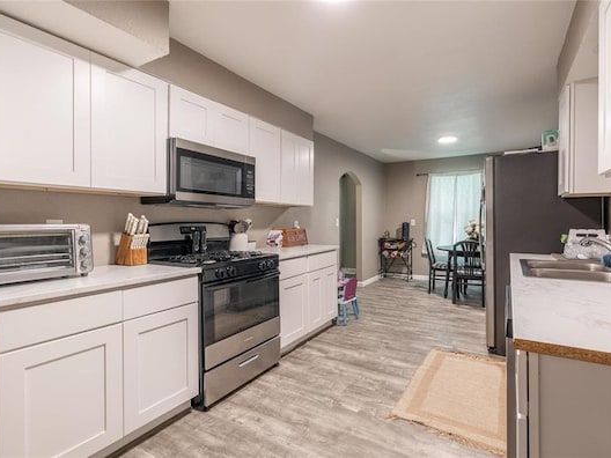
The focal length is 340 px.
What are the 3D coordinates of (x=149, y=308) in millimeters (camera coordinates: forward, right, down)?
(1843, -829, 425)

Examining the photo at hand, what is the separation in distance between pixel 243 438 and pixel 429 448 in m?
0.99

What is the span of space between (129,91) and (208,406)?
199 centimetres

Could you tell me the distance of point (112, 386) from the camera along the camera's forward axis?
1.69 m

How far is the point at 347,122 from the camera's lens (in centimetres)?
425

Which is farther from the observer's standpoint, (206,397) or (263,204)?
(263,204)

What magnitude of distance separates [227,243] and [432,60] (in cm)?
227

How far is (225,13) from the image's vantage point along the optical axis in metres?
2.08

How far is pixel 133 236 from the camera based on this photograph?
2.19 metres

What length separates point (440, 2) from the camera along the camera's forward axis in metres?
1.91

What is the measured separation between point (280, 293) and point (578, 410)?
7.30ft

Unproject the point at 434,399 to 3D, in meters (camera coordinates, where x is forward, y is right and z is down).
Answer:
(2.20, 0.86, 1.13)

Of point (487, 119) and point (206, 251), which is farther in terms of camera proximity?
point (487, 119)

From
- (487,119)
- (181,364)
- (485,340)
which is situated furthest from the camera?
(487,119)

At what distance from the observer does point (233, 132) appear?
9.15 ft

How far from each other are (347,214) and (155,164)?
4842 millimetres

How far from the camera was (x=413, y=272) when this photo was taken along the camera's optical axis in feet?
21.9

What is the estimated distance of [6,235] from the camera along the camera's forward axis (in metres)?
1.58

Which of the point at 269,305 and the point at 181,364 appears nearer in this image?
the point at 181,364

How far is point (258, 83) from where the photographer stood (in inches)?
123

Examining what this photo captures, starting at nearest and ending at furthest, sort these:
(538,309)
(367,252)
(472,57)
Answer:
(538,309) < (472,57) < (367,252)

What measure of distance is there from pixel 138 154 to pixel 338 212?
12.3ft

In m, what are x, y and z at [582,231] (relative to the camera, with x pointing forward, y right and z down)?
(2.46, 2.10, 0.02)
